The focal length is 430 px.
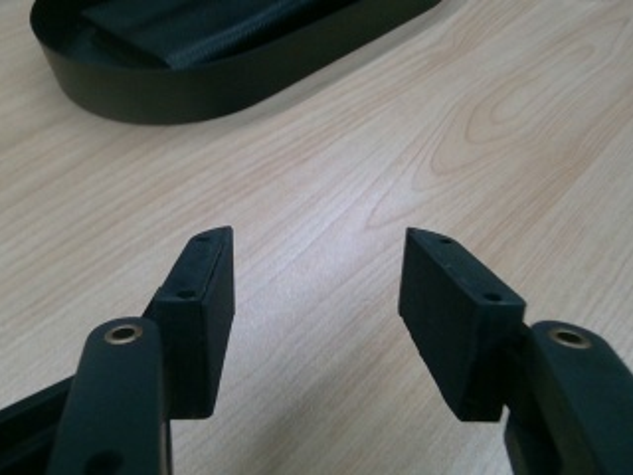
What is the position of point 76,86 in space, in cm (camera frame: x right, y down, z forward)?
(-12.0, -7.6, 20.3)

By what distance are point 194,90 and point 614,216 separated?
19.1cm

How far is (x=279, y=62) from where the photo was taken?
0.713 ft

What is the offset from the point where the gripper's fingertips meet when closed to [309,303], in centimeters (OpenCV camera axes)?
(-0.2, 1.6, 4.1)

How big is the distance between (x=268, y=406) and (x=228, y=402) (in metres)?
0.012

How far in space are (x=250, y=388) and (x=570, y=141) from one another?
190mm

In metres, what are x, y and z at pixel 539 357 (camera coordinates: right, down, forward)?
(0.033, 0.018, 0.067)

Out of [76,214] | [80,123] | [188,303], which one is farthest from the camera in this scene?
[80,123]

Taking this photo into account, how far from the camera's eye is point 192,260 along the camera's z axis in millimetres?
85

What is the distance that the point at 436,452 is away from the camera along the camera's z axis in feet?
0.420

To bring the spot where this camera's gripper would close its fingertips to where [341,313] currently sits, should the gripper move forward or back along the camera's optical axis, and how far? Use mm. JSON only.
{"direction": "forward", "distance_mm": 40}

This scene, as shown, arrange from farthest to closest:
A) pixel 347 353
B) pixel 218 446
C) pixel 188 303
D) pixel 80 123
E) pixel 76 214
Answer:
1. pixel 80 123
2. pixel 76 214
3. pixel 347 353
4. pixel 218 446
5. pixel 188 303

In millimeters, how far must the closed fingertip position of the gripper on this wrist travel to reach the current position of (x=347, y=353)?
45

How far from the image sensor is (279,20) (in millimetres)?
243

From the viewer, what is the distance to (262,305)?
154 millimetres

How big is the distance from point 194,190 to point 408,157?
0.327 feet

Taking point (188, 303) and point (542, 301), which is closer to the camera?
point (188, 303)

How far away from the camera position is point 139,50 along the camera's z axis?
215 millimetres

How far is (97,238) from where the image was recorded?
0.546 ft

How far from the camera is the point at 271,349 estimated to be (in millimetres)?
144

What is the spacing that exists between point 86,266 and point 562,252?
18.6 cm

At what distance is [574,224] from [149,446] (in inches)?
7.39

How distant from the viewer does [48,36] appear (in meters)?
0.226

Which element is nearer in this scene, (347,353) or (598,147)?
(347,353)

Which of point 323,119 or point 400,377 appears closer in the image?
point 400,377

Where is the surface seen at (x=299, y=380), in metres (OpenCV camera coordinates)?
(-0.006, 0.046, 0.138)

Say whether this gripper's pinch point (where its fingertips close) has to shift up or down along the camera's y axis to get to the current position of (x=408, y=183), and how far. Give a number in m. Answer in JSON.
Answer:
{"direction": "up", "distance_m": 0.032}
